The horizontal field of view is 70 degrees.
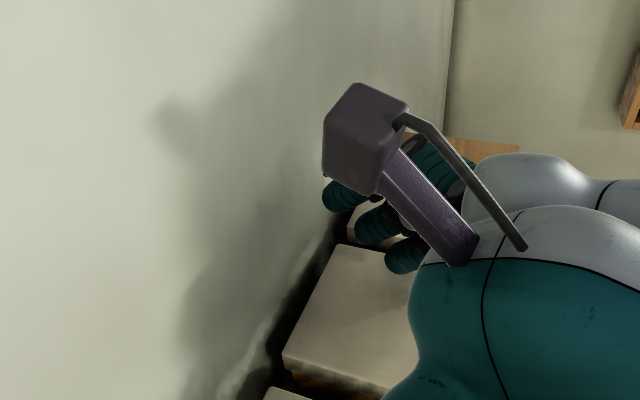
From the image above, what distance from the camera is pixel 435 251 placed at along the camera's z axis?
0.447 feet

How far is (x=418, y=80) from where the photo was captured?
31.65 inches

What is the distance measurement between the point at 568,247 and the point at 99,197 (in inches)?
6.58

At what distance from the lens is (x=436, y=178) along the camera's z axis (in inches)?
8.33

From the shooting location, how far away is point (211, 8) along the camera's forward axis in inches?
9.06

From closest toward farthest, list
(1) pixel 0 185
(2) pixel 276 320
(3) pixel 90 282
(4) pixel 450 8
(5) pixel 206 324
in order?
(1) pixel 0 185 < (3) pixel 90 282 < (5) pixel 206 324 < (2) pixel 276 320 < (4) pixel 450 8

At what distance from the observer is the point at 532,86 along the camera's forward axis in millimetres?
1122

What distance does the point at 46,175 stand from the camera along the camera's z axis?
16.0 centimetres

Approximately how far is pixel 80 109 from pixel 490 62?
3.699 feet

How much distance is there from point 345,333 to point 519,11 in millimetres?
971

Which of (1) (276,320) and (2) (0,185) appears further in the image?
(1) (276,320)

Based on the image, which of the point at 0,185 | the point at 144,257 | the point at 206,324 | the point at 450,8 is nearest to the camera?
the point at 0,185

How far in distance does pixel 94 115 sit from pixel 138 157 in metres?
0.030

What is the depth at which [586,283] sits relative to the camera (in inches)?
4.18

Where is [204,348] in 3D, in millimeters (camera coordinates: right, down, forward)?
(-71, 91, 279)

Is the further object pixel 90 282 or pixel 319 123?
pixel 319 123

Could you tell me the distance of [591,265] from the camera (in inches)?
4.25

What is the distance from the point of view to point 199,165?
243 mm

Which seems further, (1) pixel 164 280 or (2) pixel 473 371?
(1) pixel 164 280

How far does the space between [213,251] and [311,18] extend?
0.629 ft

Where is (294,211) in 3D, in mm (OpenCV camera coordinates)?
(-21, 10, 376)

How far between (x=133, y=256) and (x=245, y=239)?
10.3 centimetres

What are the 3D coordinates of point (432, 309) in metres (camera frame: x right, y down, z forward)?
(0.034, 0.033, 0.138)
